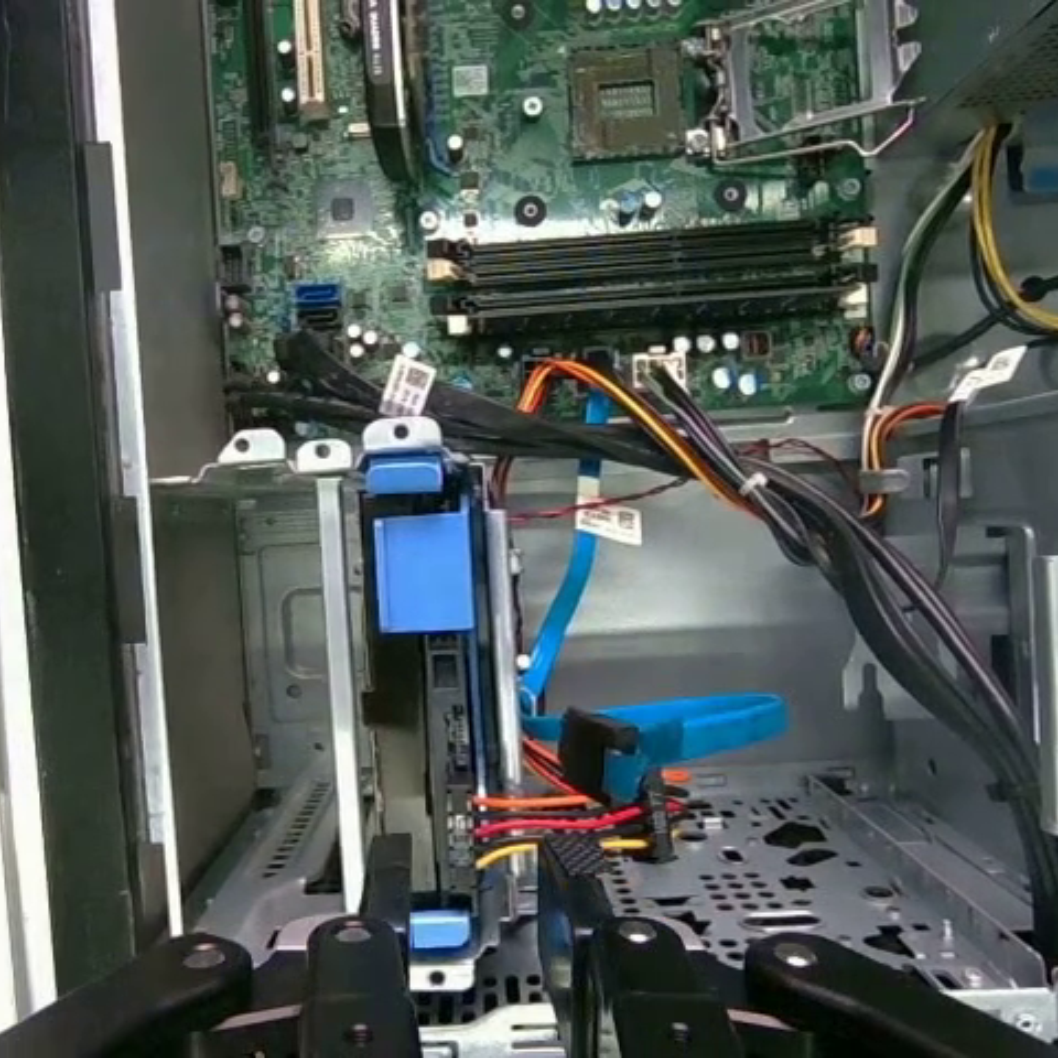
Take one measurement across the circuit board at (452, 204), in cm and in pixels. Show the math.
Actual span ~ 24.5 cm
Endpoints: (219, 204), (865, 204)
Span in pixels = 865 - 219 = 646 px
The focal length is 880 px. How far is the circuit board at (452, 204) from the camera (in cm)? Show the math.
Depth = focal length * actual span / span in pixels = 880 * 24.5 / 646 = 33.4 cm
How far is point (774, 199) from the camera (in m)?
0.327
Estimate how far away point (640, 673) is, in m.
0.352
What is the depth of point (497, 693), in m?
0.208
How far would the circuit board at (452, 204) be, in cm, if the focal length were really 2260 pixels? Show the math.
Depth = focal length * actual span / span in pixels = 2260 * 24.5 / 646 = 85.7 cm
